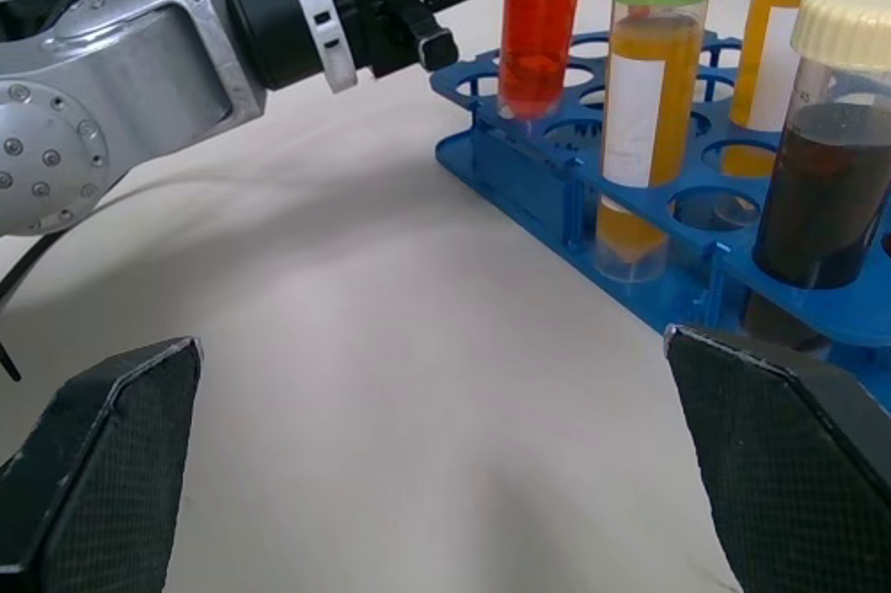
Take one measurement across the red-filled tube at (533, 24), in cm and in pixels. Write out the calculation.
Physical size ≈ 2.8 cm
Edges: (505, 20), (573, 31)
Size in pixels = sqrt((573 - 505)^2 + (31 - 20)^2) = 69 px
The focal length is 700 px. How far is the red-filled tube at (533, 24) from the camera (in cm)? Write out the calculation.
Distance from the camera = focal length * physical size / size in pixels = 700 * 2.8 / 69 = 28.4 cm
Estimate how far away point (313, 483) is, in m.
0.210
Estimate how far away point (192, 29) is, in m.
0.231
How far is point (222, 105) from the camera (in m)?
0.250
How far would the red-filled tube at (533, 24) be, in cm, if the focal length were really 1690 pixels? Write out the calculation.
Distance from the camera = focal length * physical size / size in pixels = 1690 * 2.8 / 69 = 68.6 cm
